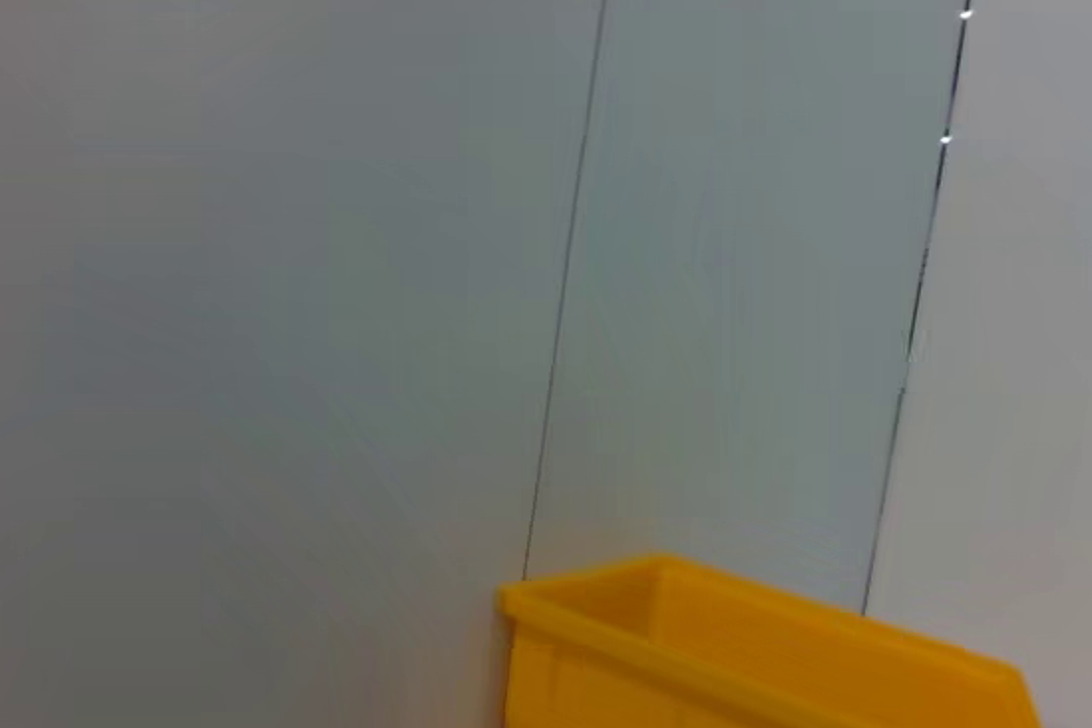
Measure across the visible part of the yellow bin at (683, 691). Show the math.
Real size ≈ 22.3 cm
Edge pixels: (508, 698), (1027, 698)
Size in pixels = 1027 - 508 = 519 px
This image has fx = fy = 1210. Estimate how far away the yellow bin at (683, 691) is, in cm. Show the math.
Distance from the camera = focal length × real size / size in pixels = 1210 × 22.3 / 519 = 52.0 cm
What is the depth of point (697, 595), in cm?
62.1
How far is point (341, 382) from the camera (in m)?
0.450
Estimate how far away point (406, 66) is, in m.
0.449
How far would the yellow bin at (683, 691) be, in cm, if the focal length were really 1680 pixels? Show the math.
Distance from the camera = focal length × real size / size in pixels = 1680 × 22.3 / 519 = 72.2 cm
